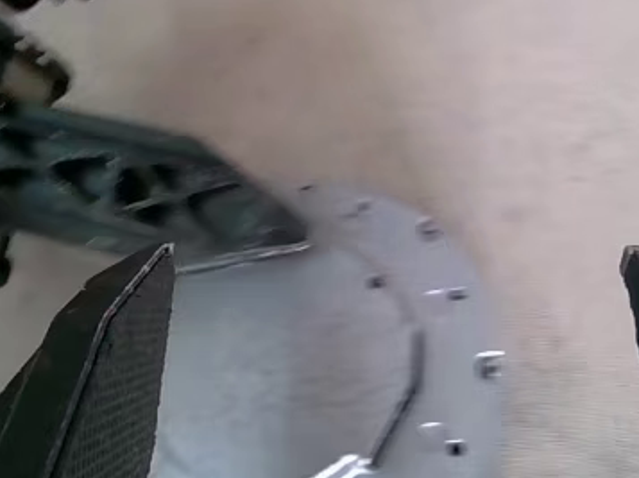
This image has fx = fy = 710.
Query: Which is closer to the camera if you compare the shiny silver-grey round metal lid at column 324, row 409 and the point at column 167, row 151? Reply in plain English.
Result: Comparing the shiny silver-grey round metal lid at column 324, row 409 with the point at column 167, row 151, the nearer to the camera is the point at column 167, row 151.
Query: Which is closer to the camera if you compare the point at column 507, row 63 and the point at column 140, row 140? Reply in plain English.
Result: Comparing the point at column 507, row 63 with the point at column 140, row 140, the nearer to the camera is the point at column 140, row 140.
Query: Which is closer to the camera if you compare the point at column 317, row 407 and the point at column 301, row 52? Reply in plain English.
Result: Comparing the point at column 317, row 407 with the point at column 301, row 52, the nearer to the camera is the point at column 317, row 407.
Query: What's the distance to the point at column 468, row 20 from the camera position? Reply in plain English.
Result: The estimated depth of the point at column 468, row 20 from the camera is 22.2 centimetres.
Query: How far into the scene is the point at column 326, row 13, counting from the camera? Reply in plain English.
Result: The depth of the point at column 326, row 13 is 23.4 centimetres.
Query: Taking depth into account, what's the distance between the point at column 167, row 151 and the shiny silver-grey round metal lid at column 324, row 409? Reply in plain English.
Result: The 3D distance between the point at column 167, row 151 and the shiny silver-grey round metal lid at column 324, row 409 comes to 6.8 centimetres.
